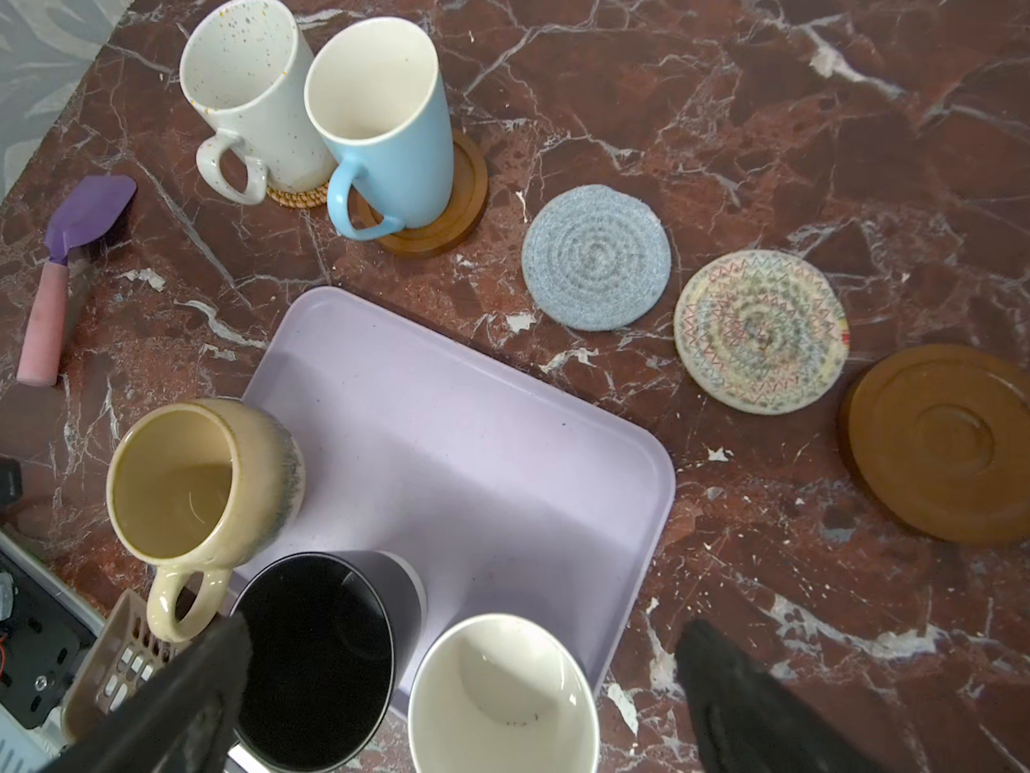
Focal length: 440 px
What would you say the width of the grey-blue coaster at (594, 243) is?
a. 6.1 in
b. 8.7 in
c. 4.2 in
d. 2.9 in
c. 4.2 in
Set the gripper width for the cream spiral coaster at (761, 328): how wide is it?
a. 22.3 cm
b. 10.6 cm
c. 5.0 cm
b. 10.6 cm
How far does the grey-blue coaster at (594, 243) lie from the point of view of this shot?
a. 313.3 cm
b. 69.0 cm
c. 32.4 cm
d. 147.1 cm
c. 32.4 cm
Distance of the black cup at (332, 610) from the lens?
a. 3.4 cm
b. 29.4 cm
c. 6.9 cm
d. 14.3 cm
b. 29.4 cm
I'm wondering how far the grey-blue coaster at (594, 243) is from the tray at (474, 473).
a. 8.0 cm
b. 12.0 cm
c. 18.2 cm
c. 18.2 cm
